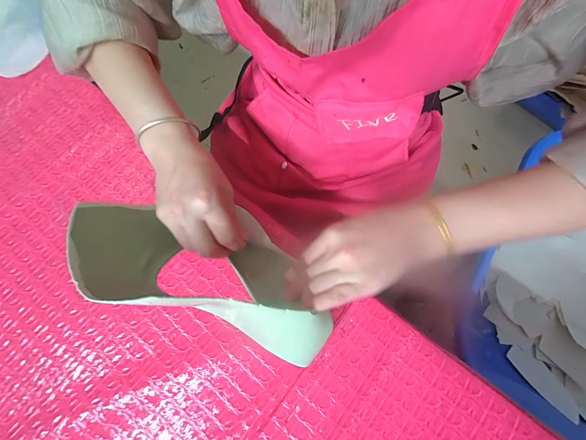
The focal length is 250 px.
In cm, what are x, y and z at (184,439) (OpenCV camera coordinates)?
(-10.0, 20.2, 23.1)

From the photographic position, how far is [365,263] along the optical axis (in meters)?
0.198

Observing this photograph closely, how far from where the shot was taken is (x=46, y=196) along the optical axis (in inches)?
11.00

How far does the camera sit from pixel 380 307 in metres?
0.252

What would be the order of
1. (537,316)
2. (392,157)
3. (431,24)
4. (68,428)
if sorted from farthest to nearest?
(537,316)
(392,157)
(68,428)
(431,24)

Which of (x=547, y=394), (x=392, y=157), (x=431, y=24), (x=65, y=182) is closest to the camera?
(x=431, y=24)

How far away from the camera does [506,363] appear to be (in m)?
0.518

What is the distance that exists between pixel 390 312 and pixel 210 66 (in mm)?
1366

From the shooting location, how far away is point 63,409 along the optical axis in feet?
0.759

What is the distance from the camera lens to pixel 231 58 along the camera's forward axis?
1.252m

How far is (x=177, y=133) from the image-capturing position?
0.223 m

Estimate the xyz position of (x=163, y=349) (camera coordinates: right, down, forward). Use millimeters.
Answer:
(-127, 127, 246)

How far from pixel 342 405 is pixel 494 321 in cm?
49.6

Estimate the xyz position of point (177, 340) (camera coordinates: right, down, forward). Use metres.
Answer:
(-0.114, 0.120, 0.248)

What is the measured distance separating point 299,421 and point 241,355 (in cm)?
7.8

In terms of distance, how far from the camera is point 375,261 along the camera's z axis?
0.200 m

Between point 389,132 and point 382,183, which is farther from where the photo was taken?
point 382,183

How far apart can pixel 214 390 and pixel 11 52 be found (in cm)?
47.5

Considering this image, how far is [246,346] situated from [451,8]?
30.9 cm

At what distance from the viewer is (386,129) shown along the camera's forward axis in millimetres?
267

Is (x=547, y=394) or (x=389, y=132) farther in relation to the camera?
(x=547, y=394)

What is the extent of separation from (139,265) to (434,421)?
0.984 feet

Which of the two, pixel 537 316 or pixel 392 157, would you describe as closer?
pixel 392 157
